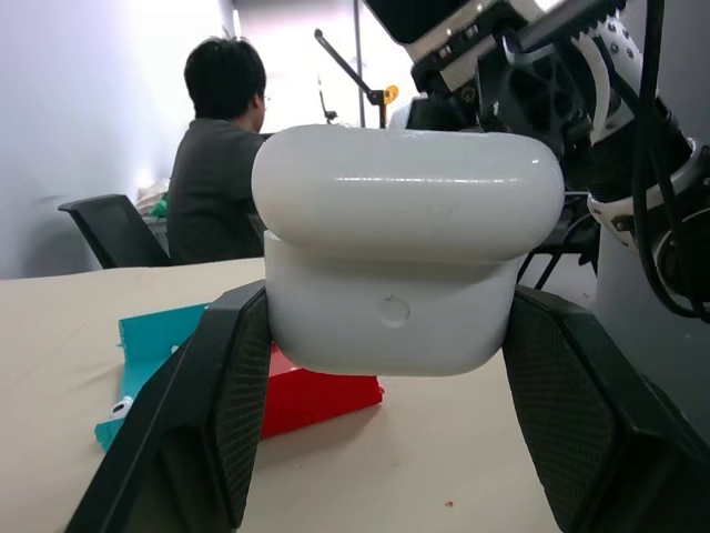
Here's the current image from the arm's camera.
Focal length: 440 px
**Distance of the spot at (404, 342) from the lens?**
3.4 inches

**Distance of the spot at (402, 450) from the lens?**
10.6 inches

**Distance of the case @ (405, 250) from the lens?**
3.0 inches

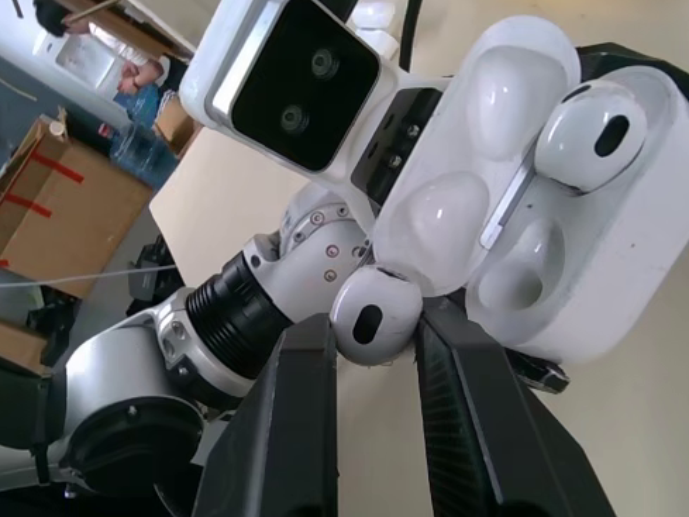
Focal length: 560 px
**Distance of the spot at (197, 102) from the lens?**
6.1 inches

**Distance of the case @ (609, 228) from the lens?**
3.8 inches

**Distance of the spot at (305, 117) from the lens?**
6.2 inches

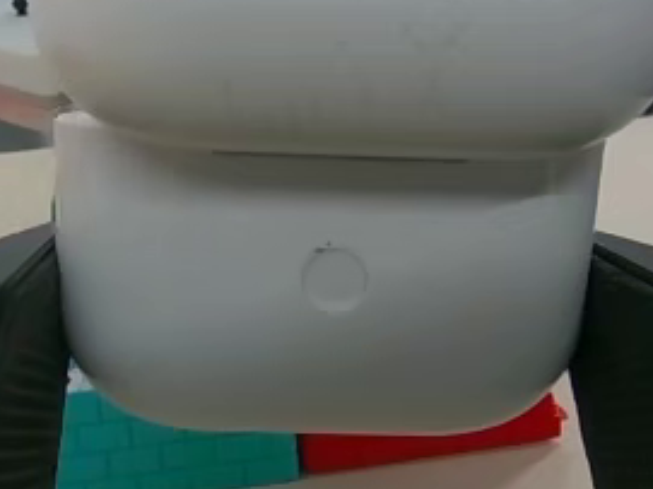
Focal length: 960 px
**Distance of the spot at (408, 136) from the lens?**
3.1 inches

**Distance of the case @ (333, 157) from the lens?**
3.3 inches

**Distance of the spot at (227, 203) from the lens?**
3.3 inches

